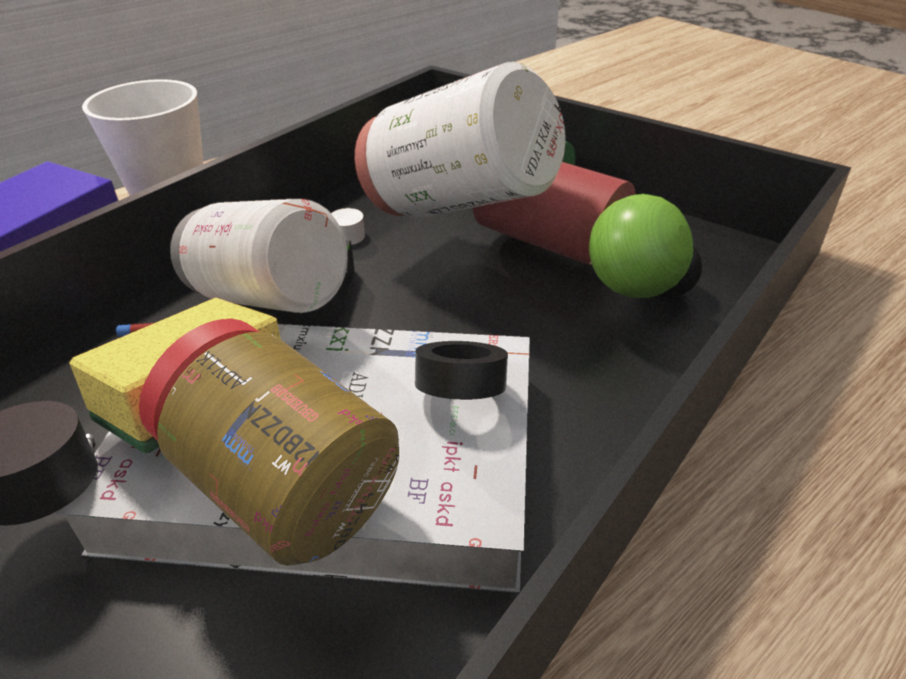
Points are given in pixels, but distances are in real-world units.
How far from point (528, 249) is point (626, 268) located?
0.141 metres

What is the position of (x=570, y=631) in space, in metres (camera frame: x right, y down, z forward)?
(0.054, 0.133, 0.317)

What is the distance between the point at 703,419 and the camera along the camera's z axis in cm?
39.8

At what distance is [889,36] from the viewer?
301.1 cm

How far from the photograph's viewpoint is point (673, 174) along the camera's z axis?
59.3 cm

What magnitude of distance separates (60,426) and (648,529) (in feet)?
0.969

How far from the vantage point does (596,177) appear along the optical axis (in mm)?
497

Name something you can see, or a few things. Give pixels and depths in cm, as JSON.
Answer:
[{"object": "jar", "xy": [463, 145], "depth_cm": 42.8}]

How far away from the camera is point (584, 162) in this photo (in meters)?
0.641

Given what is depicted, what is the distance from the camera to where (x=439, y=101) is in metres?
0.446

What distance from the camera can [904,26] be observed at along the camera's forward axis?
10.083 feet

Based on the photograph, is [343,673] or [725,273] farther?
[725,273]

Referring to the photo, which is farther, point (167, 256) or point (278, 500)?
point (167, 256)

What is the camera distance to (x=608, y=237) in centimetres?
43.9

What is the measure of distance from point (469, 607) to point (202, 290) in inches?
9.92

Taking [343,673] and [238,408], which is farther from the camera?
[343,673]

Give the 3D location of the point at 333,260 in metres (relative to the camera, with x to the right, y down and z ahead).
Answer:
(-0.070, -0.046, 0.403)
